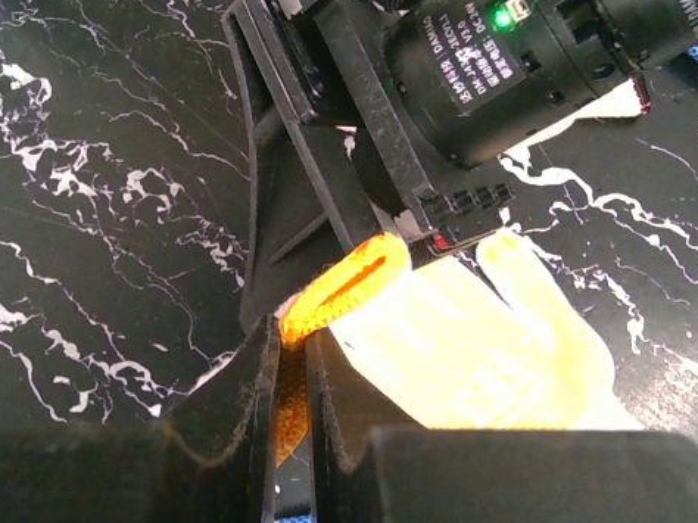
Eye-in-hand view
> How far does the surface at column 111, row 220 lie from the point of view of this shot (centimetres)?
38.5
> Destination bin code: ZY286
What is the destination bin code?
The destination bin code is ZY286.
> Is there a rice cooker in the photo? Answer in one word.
No
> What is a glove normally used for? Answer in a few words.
Covering and protecting a hand.
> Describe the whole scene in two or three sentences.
Dark gripper jaws at the bottom of the photo are pinching a bright orange knitted edge beside a pale, brightly lit glove. A black mechanical device with a cylindrical body, printed white text and a green light is above it. The surface underneath is black with white marble-like veins.
> What is the distance between the yellow glove at column 470, row 357 and the surface at column 159, row 376, measured point to point (centimetres)?
19.4
> Which sits further from the lens, the surface at column 364, row 0 or the yellow glove at column 470, row 357?
yellow glove at column 470, row 357
